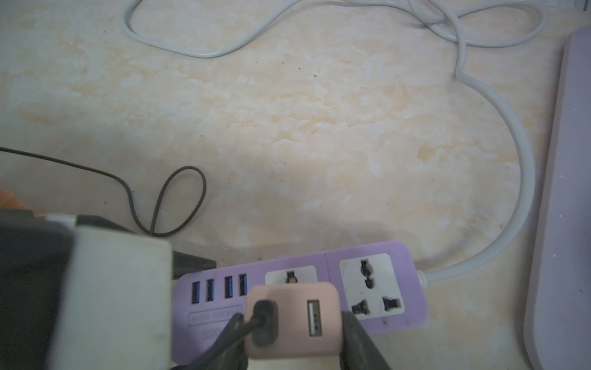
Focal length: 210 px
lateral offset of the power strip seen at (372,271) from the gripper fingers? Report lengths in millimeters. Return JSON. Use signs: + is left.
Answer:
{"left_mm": -46}
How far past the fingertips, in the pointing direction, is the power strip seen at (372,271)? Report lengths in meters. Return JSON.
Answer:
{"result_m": 0.027}
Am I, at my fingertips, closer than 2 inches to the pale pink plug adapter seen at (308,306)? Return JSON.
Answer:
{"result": true}
